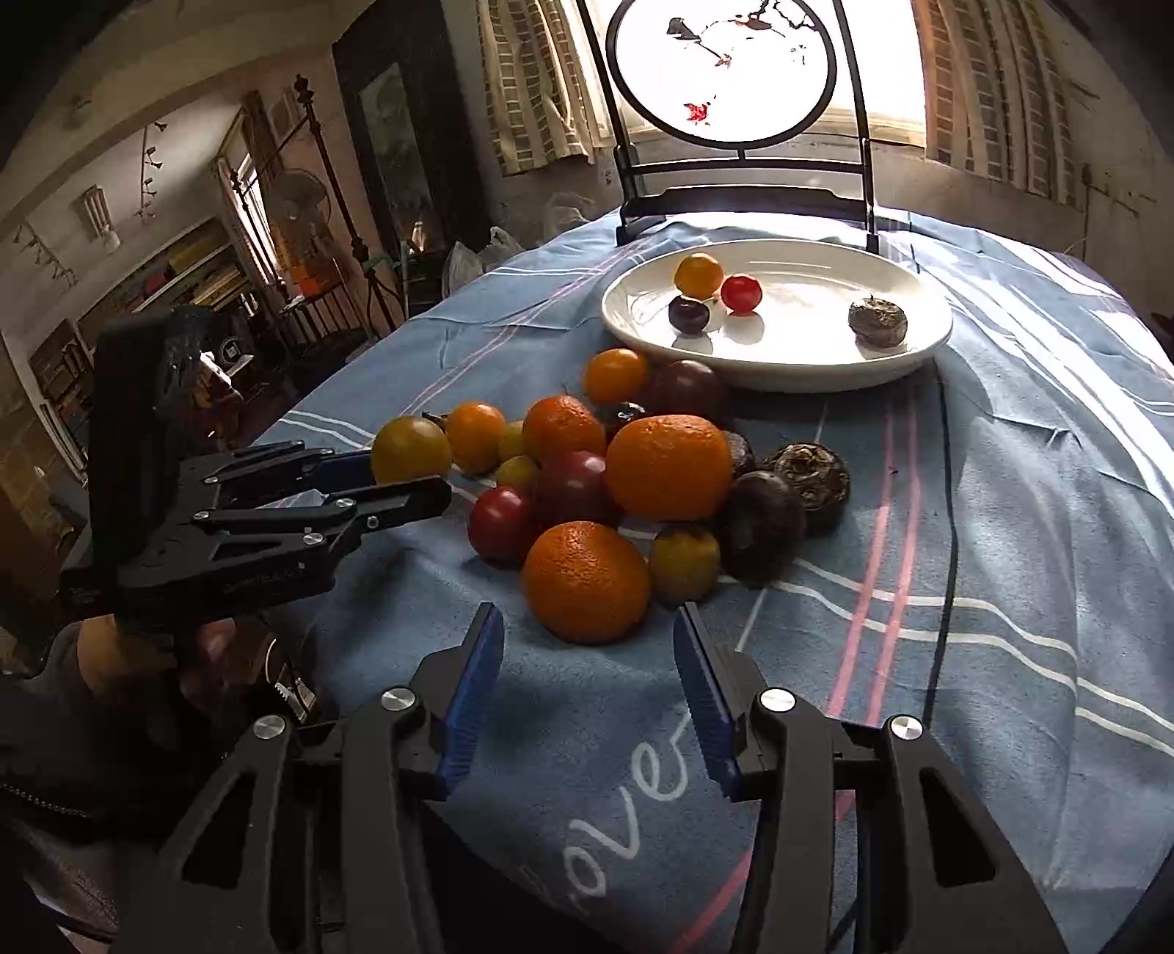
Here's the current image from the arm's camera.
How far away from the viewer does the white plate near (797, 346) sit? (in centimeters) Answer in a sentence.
Relative to the camera, the white plate near (797, 346) sits at a depth of 26.3 centimeters.

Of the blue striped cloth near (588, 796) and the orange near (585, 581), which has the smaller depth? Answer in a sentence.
Between the blue striped cloth near (588, 796) and the orange near (585, 581), the one closer to the camera is the blue striped cloth.

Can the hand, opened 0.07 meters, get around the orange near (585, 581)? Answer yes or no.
Yes.

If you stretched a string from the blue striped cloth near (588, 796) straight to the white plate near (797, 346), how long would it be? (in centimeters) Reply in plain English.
Straight-line distance, the blue striped cloth near (588, 796) to the white plate near (797, 346): 27.7 centimeters.

